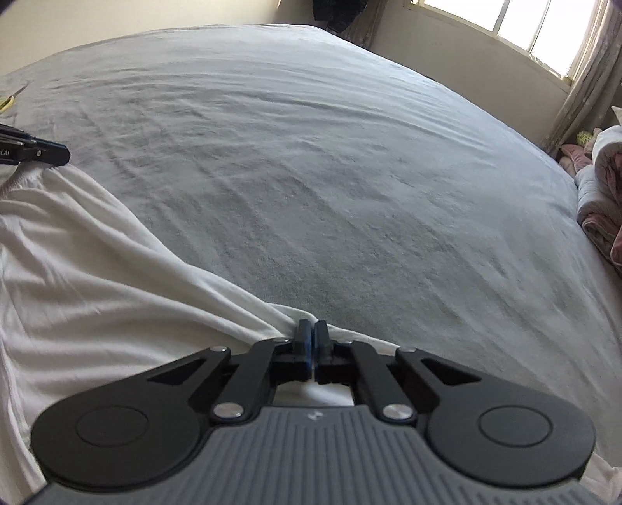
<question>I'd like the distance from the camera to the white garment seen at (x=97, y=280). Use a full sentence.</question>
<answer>From the viewpoint of this photo, the white garment seen at (x=97, y=280) is 122 mm away.</answer>
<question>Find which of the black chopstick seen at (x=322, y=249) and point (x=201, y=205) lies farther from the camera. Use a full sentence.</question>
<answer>The camera can't see the black chopstick from here.</answer>
